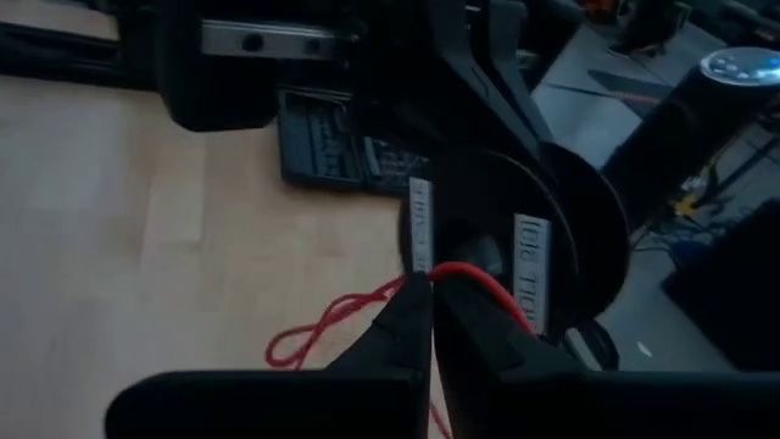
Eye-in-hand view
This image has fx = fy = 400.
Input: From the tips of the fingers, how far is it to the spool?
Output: Close to 3.4 cm.
